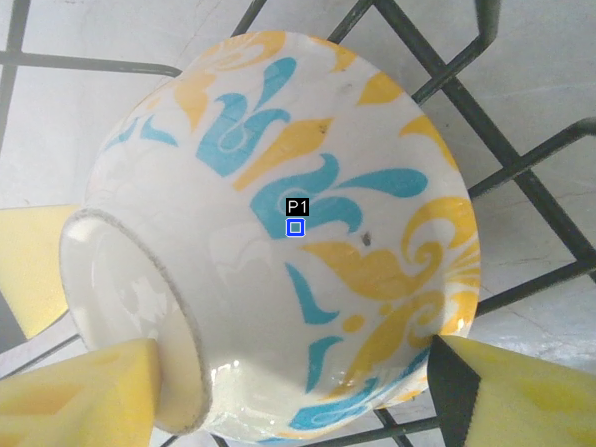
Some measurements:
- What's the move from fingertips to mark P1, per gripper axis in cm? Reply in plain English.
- The move is 0.1 cm left, 3.7 cm up and 0.3 cm back.
